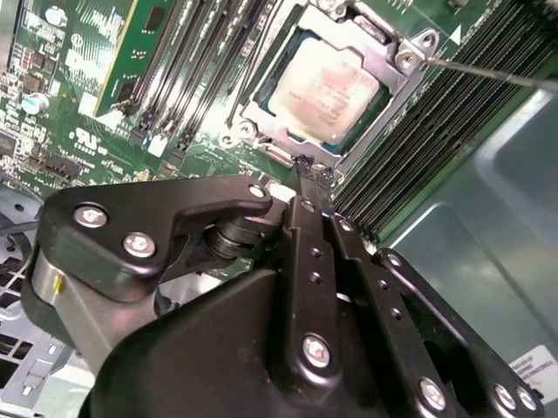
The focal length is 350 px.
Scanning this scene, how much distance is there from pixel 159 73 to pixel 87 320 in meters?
0.131

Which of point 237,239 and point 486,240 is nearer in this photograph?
point 237,239

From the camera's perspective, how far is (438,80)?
0.169 metres

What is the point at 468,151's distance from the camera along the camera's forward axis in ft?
0.623

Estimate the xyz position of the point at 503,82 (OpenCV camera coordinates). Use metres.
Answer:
(0.111, -0.062, 0.168)

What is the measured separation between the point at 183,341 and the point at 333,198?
15.6 cm

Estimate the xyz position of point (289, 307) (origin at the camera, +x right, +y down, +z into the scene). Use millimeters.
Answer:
(3, 20, 70)

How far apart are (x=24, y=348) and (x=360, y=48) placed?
24.8 cm

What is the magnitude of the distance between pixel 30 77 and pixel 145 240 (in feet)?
0.478

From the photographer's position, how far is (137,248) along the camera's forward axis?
0.070 m

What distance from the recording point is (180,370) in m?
0.056

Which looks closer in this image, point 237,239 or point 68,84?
point 237,239

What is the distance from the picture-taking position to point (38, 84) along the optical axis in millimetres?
166

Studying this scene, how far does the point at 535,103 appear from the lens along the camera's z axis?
0.173 metres

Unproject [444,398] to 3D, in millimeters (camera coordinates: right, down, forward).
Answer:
(32, 37, 66)

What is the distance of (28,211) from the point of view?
0.226m

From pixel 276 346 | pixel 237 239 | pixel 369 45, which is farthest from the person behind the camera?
pixel 369 45

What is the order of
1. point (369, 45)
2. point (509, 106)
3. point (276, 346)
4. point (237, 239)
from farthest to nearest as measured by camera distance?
point (509, 106), point (369, 45), point (237, 239), point (276, 346)

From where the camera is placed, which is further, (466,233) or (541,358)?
(466,233)

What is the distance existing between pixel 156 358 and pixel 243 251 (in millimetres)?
56

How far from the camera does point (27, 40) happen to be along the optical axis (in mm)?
159

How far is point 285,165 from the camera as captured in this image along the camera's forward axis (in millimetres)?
194
